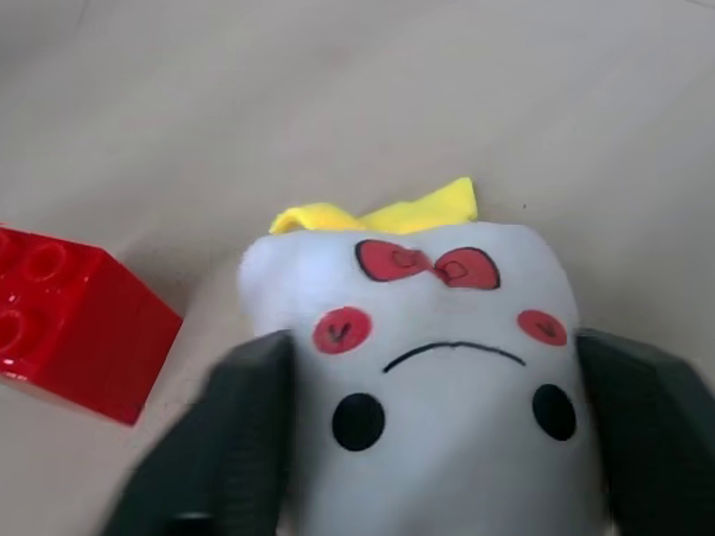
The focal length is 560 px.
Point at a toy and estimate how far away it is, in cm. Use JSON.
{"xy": [42, 311], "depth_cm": 10.8}
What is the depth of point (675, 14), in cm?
17.1
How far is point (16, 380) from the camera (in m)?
0.11
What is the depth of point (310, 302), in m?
0.10
